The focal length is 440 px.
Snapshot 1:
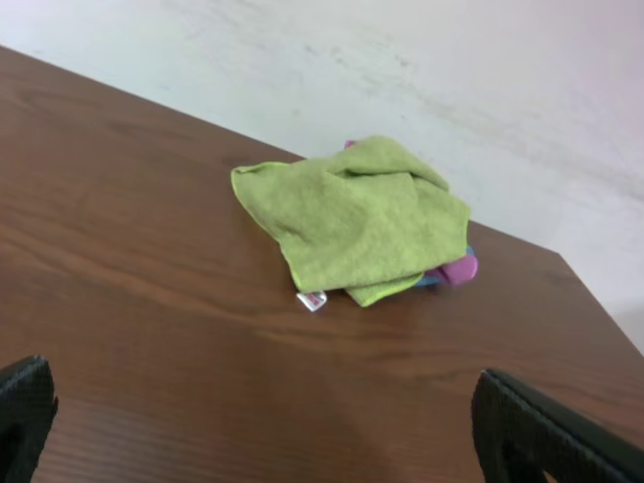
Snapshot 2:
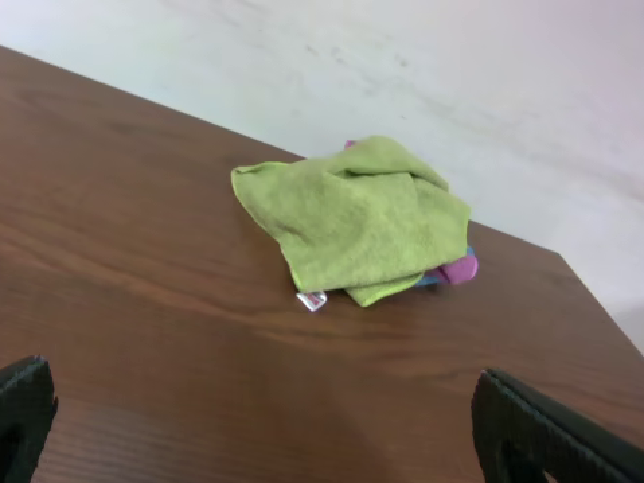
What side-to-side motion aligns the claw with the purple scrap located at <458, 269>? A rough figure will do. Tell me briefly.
Around 9 in right.
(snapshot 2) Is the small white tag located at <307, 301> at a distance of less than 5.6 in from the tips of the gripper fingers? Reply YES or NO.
NO
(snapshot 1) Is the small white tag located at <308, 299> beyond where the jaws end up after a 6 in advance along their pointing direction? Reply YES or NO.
YES
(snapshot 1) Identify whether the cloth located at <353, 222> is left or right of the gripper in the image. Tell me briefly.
From what I can see, right.
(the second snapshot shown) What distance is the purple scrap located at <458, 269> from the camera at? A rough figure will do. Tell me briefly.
It's about 19 in away.
